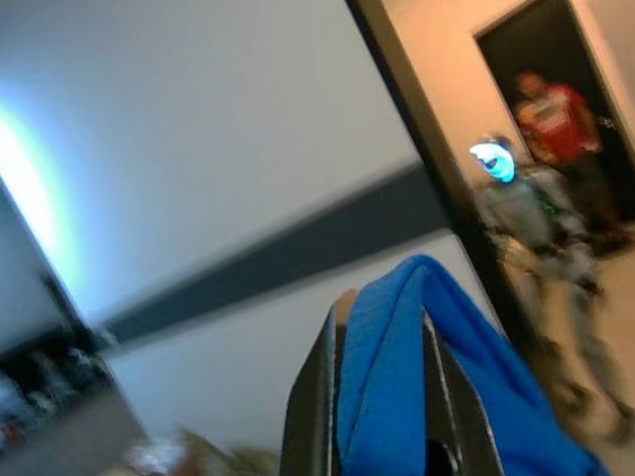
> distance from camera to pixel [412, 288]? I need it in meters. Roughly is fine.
0.09 m
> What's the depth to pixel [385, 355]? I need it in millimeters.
74 mm
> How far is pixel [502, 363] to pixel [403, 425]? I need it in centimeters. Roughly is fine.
6 cm
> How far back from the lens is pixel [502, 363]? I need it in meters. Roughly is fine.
0.11 m
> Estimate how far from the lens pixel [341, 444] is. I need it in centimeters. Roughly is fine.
6 cm
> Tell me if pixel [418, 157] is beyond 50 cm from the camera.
yep
